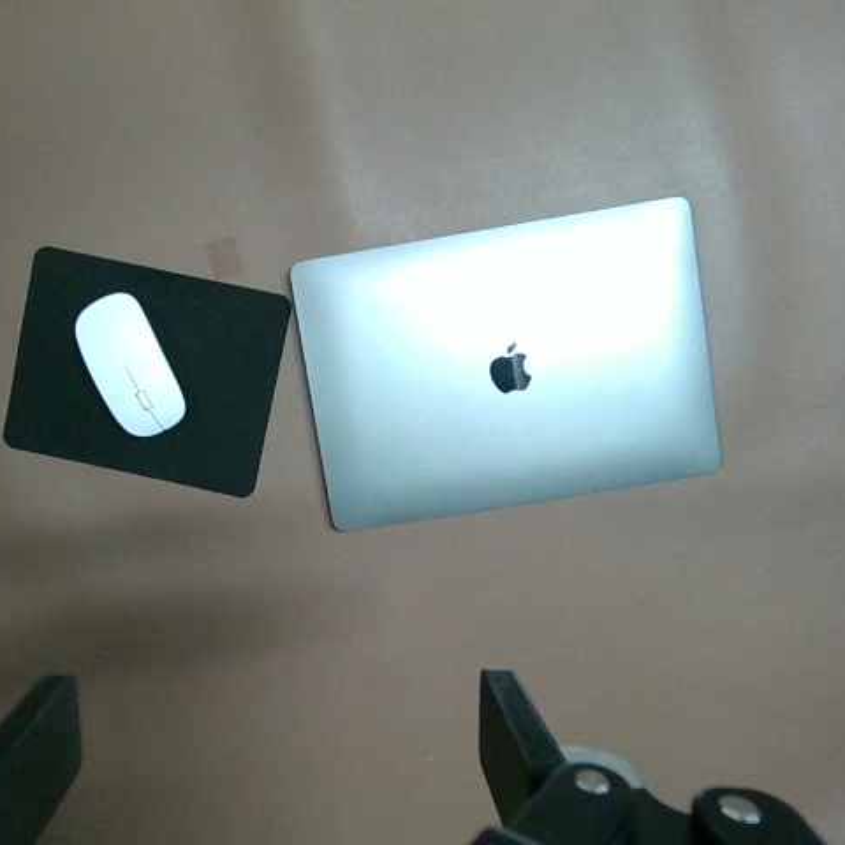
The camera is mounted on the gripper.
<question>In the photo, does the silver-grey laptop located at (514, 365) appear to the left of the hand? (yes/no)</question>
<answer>no</answer>
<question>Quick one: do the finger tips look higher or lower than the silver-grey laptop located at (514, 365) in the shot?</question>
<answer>lower</answer>
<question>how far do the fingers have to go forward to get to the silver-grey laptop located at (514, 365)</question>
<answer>36.6 centimeters</answer>
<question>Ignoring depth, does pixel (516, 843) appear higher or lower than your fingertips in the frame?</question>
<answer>lower</answer>
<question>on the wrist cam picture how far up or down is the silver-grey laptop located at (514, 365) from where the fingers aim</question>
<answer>8.0 centimeters up</answer>
